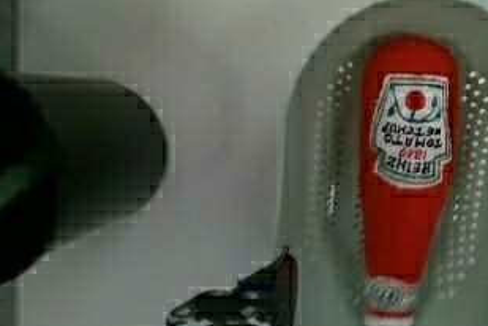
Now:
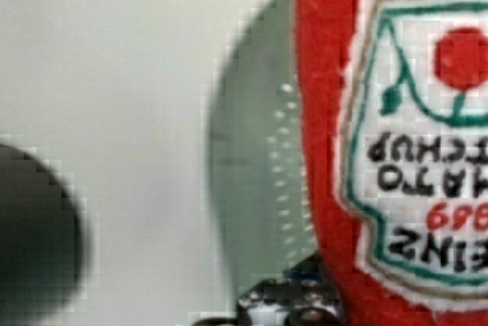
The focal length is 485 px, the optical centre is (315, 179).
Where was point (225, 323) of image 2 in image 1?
on the gripper
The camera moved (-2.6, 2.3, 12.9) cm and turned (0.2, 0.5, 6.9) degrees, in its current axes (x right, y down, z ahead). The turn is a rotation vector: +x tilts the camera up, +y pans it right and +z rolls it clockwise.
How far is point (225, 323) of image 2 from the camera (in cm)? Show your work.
Match in image 1: it moves with the camera, so can't triangulate
Depth ≈ 10.5 cm
